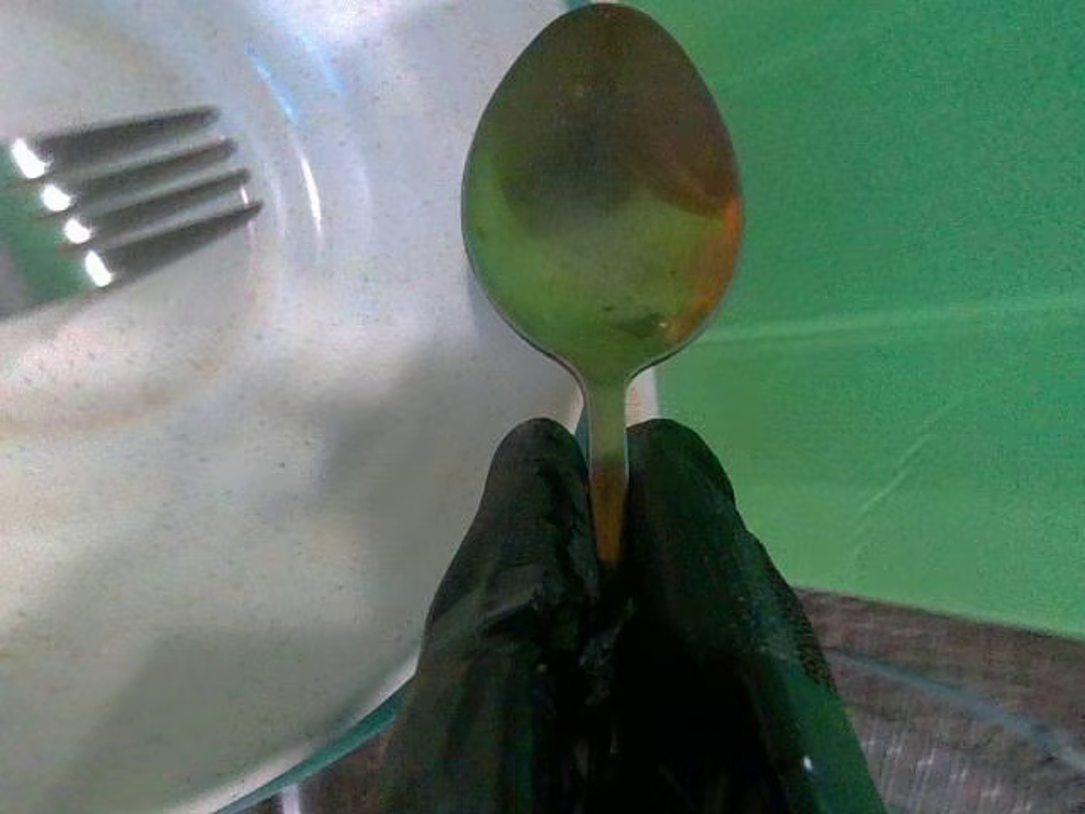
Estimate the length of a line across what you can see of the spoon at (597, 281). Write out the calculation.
Actual size ≈ 4.3 cm
Opposite edges: (509, 321), (741, 218)
Size in pixels = √((741 − 509)² + (321 − 218)²) = 254 px
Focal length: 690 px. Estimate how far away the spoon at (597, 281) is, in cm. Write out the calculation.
Distance = focal length × actual size ÷ size in pixels = 690 × 4.3 ÷ 254 = 11.7 cm
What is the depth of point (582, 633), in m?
0.07
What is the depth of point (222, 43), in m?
0.14
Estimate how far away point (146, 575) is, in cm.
11.6
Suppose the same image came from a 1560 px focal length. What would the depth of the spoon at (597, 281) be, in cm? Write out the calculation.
Distance = focal length × actual size ÷ size in pixels = 1560 × 4.3 ÷ 254 = 26.4 cm
